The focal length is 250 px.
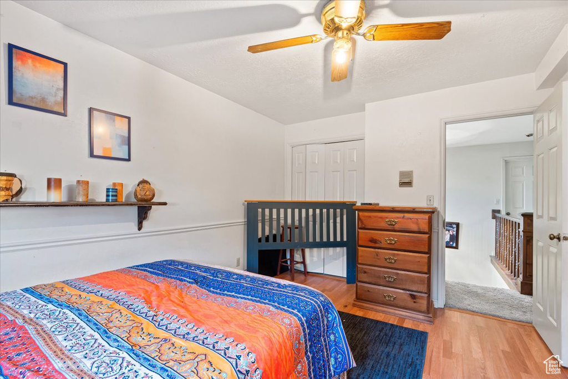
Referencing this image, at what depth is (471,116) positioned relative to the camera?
2611mm

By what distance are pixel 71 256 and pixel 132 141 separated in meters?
0.98

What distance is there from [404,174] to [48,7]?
332cm

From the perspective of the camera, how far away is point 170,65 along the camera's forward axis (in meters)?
2.33

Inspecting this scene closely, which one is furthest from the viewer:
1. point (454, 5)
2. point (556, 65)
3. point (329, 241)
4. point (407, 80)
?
point (329, 241)

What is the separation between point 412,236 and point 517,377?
3.71ft

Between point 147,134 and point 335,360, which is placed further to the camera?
point 147,134

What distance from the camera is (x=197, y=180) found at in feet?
9.04

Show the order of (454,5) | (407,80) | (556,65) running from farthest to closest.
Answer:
(407,80), (556,65), (454,5)

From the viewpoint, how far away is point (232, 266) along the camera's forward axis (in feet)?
10.4

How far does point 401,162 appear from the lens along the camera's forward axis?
296 centimetres

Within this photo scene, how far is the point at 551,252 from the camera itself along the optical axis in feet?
6.33

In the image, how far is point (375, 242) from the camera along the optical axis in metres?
2.60

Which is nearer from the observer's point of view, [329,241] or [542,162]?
[542,162]

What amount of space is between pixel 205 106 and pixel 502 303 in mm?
3950

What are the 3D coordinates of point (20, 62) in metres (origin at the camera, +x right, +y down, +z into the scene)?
(-1.65, -0.80, 1.59)

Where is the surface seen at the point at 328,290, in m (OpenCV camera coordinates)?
(0.56, 1.27, 3.21)

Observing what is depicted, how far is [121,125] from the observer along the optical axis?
209 centimetres

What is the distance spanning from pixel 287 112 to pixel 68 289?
3014mm

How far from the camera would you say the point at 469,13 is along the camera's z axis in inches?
62.8

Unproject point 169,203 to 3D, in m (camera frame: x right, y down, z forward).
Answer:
(-1.11, 0.14, 2.46)

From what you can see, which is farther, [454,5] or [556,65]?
[556,65]

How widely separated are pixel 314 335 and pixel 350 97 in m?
2.63
